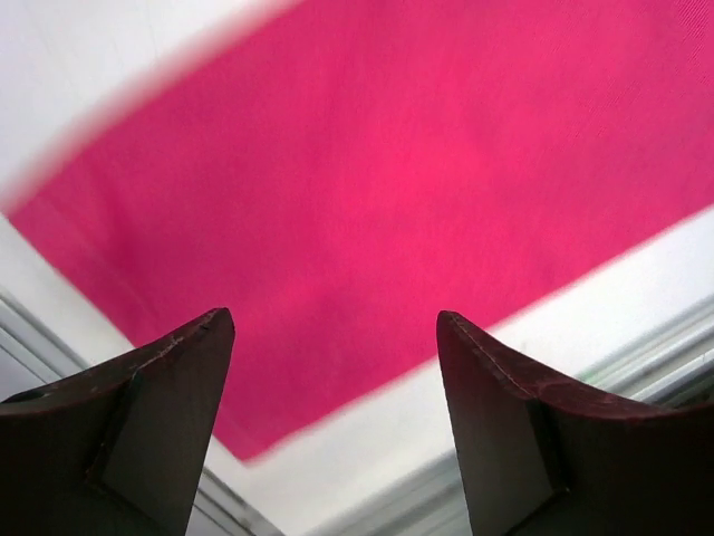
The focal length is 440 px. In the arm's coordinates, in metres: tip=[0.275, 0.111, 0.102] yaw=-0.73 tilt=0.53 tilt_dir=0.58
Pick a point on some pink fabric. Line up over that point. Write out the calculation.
Pink fabric: at (377, 164)
Where the gripper would land: (315, 245)
Error right in the image ≈ 0.032 m
Error up in the image ≈ 0.041 m
Image right, in the arm's axes = (cos(yaw), sin(yaw)) = (cos(-0.73), sin(-0.73)) = (0.745, -0.667)
Image up, in the arm's axes = (-sin(yaw), cos(yaw)) = (0.667, 0.745)
Move = error right · image right + error up · image up = 0.032 · (0.745, -0.667) + 0.041 · (0.667, 0.745) = (0.051, 0.009) m
Target = tip + move = (0.275, 0.111) + (0.051, 0.009) = (0.326, 0.120) m
Distance to move = √(0.051² + 0.009²) = 0.052 m
Already lined up (within 0.02 m)? 0.052 ≥ 0.02, so no
